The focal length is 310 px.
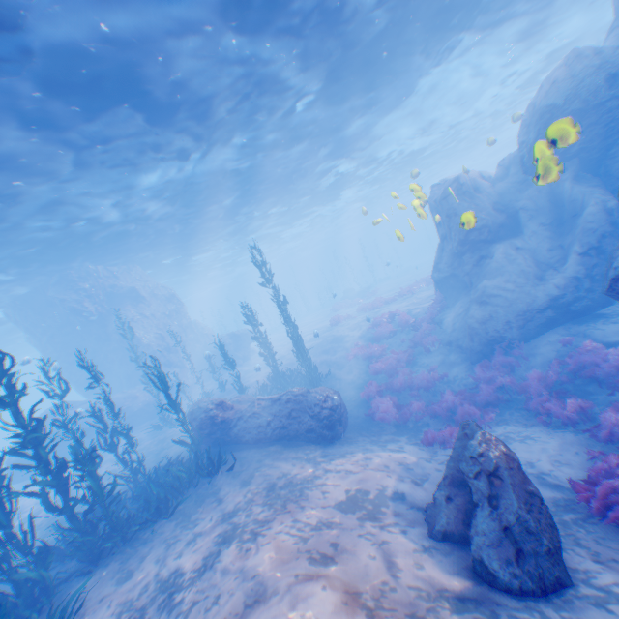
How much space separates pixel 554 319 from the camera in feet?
39.4

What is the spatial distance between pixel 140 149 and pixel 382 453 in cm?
1543

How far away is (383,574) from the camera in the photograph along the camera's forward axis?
4.49 meters

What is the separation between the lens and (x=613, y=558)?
4691 millimetres

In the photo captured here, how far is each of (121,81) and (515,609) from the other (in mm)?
15199

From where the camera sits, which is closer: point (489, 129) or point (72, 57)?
point (72, 57)

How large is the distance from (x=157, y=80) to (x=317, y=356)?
55.8 feet

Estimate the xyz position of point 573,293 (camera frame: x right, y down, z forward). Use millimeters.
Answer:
(10006, -606, 11750)

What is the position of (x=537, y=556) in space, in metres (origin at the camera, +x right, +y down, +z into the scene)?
(3.25, 3.52, 4.41)

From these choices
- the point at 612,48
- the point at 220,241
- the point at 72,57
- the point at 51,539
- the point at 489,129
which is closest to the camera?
the point at 72,57

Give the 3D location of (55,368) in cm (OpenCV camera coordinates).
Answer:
(-1462, 337, 1783)

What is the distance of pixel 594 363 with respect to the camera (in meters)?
9.65

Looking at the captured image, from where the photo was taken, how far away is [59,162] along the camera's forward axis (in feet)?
40.0

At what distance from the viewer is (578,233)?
38.8 feet

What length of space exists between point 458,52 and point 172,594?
973 inches

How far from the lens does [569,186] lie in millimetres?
12773

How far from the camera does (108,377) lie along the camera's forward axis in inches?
1094

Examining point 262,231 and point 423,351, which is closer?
point 423,351

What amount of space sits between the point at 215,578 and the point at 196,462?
551 cm

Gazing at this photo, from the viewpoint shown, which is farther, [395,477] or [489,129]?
[489,129]

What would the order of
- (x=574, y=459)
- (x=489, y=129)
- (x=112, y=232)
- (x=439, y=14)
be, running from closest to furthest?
(x=574, y=459)
(x=439, y=14)
(x=112, y=232)
(x=489, y=129)

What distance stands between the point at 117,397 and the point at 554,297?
26.6 m

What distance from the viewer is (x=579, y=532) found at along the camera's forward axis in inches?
211
